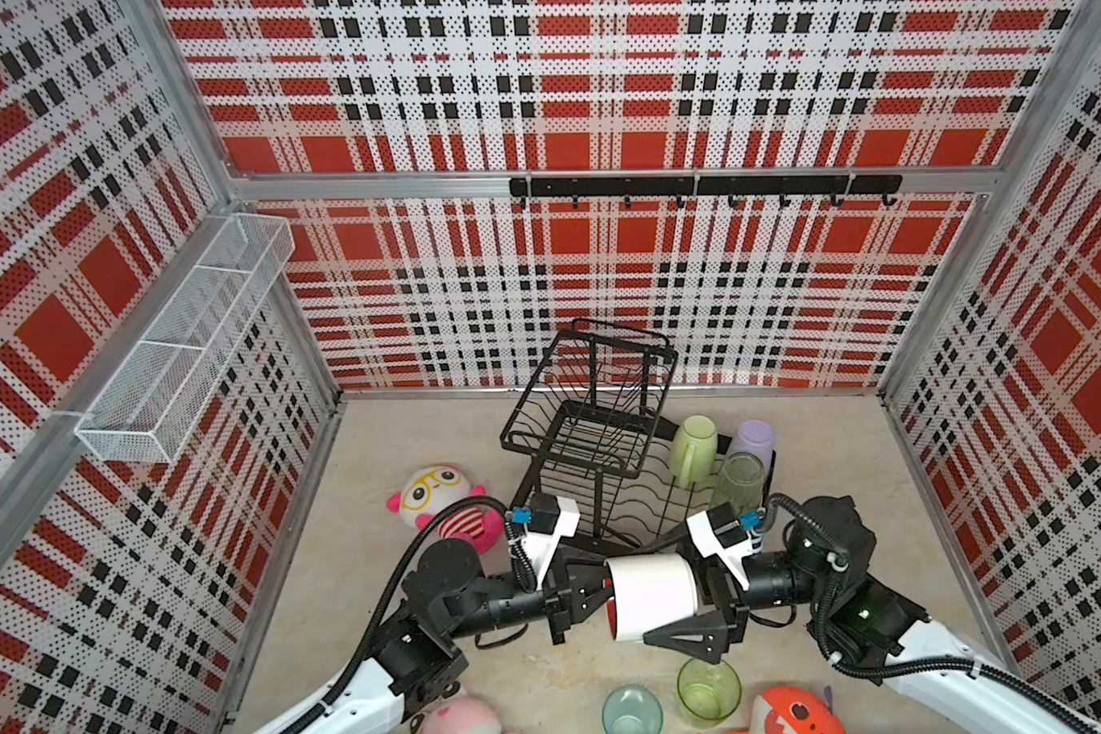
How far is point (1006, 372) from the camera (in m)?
0.933
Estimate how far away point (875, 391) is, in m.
1.258
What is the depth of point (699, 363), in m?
1.260
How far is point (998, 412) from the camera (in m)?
0.949
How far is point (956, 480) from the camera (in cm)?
107.0
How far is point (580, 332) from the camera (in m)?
1.009
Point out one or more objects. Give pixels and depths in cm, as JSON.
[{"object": "lavender plastic cup", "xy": [755, 435], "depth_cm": 96.2}]
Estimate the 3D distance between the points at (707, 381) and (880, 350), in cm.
35.1
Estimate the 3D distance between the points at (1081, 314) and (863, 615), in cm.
58.5
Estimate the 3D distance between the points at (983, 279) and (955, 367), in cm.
16.0
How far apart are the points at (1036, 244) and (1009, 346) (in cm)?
15.2
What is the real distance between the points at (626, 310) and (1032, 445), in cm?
69.8
